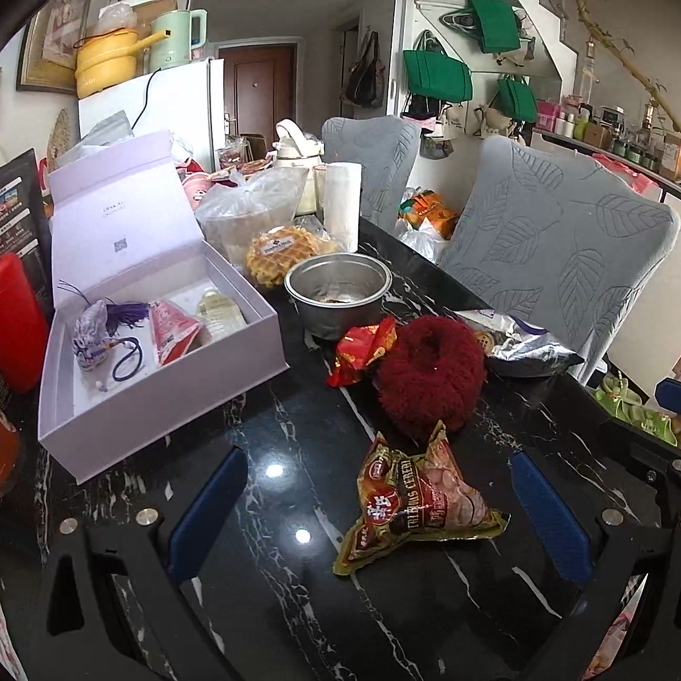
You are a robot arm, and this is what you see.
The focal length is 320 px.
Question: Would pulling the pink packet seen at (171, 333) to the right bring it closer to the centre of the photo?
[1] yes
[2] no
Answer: [1]

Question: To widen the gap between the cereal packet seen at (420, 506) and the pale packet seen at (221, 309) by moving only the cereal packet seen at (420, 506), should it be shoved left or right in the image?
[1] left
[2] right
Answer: [2]

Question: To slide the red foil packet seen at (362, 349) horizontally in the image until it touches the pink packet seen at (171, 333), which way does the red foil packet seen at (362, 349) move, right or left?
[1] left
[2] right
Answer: [1]

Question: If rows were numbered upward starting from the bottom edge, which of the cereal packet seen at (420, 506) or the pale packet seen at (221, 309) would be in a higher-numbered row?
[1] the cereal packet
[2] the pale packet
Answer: [2]

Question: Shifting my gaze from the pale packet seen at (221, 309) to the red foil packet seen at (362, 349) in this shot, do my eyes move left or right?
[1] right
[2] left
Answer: [1]

